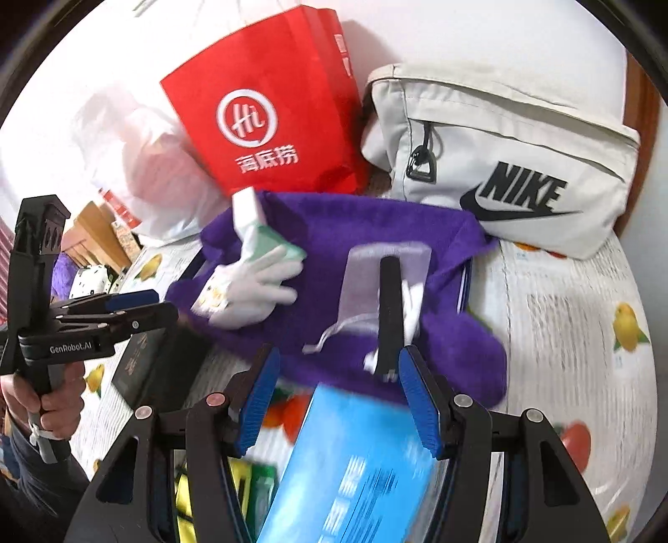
Give the depth of the spot at (546, 305) relative to the camera. Answer: The spot at (546, 305) sits about 197 millimetres away.
Depth to the spot at (450, 102), please. Answer: It's about 178 millimetres away.
The spot at (260, 454) is how far from the camera? Answer: 185 millimetres or so.
